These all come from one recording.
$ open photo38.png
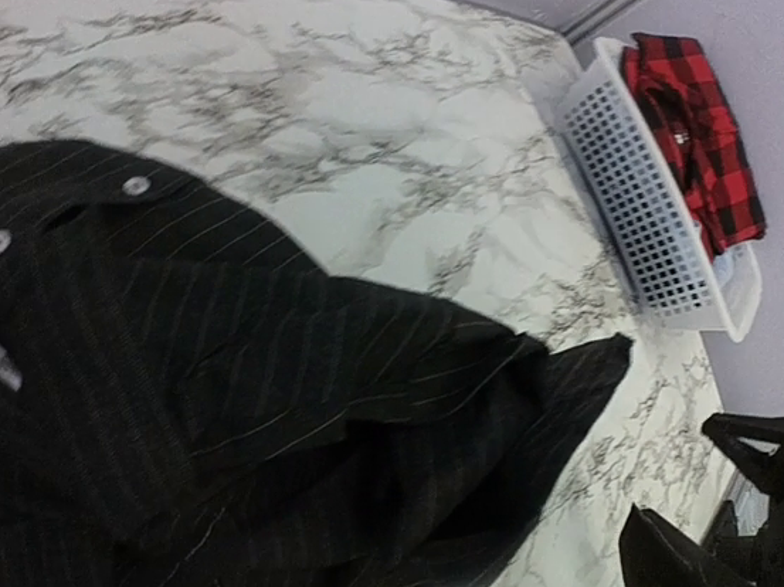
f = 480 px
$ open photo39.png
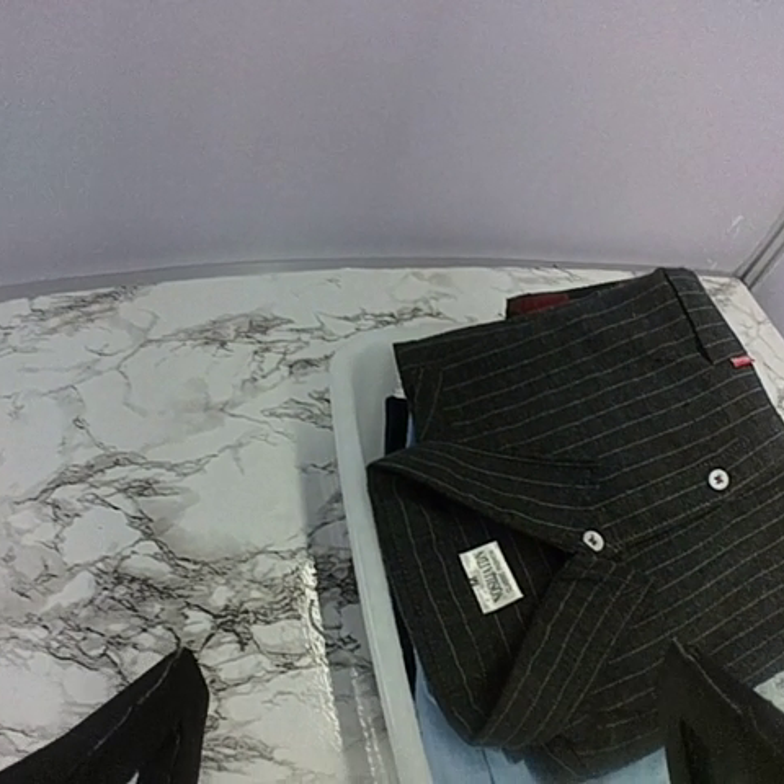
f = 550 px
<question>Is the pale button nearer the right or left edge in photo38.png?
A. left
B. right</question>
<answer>A.</answer>
